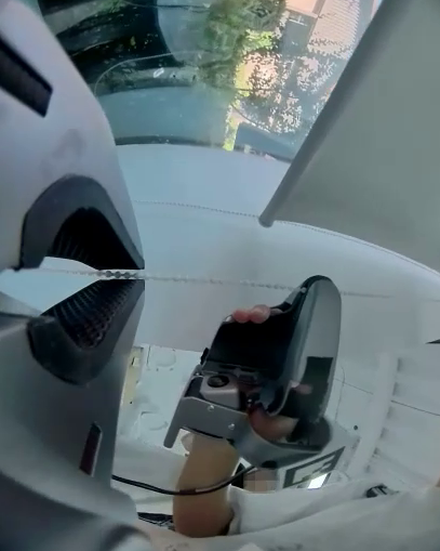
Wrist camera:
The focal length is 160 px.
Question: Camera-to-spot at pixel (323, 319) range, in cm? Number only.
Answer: 10.4

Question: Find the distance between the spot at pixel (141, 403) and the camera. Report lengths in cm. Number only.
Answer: 187.0

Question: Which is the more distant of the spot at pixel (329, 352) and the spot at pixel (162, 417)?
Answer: spot at pixel (162, 417)

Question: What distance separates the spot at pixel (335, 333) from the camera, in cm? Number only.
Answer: 9.9

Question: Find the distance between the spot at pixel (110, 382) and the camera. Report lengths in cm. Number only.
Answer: 5.5

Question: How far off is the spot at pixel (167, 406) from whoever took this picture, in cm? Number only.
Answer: 202.1

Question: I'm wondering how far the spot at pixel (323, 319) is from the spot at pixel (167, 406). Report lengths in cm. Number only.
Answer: 284.9

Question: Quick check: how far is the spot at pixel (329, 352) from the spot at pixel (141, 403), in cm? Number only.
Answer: 277.5

